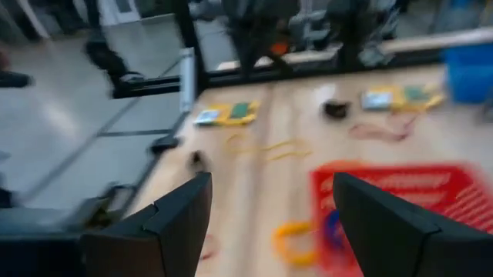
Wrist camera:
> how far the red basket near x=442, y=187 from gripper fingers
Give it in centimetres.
24.2
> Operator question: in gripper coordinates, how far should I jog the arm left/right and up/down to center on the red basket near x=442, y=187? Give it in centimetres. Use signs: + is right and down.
(19.0, 8.0)
